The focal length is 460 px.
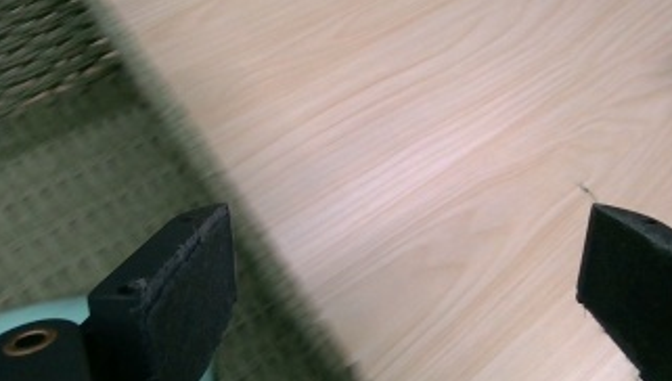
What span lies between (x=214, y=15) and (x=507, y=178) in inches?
9.40

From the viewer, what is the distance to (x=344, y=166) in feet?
0.934

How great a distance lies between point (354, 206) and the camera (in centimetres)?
27.2

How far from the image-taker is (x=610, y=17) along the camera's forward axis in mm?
358

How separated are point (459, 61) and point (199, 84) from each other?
0.600 ft

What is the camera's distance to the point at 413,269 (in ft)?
0.838

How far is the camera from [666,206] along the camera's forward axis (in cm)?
27.7

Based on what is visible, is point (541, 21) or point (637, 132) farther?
point (541, 21)

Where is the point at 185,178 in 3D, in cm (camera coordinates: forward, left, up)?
(27.3, 8.8, 0.7)

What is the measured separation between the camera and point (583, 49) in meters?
0.340

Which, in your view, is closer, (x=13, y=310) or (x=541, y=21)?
(x=13, y=310)

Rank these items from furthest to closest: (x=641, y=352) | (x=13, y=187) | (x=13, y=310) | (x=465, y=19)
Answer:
(x=465, y=19)
(x=13, y=187)
(x=13, y=310)
(x=641, y=352)

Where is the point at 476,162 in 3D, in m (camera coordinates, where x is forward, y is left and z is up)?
(0.289, -0.091, 0.018)

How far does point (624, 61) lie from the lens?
0.335 metres

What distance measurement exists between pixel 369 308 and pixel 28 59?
0.783 ft

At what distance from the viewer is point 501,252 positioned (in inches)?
10.28

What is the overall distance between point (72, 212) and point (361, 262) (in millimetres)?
163

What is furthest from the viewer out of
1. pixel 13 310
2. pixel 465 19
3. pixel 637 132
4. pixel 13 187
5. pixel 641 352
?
pixel 465 19

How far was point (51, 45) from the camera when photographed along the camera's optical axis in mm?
271

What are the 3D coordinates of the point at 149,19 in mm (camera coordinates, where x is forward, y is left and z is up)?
(337, 133, 122)

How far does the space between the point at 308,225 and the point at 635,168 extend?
0.722 feet

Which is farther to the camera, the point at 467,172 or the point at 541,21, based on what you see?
the point at 541,21

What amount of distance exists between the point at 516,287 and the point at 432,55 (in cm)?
17.6
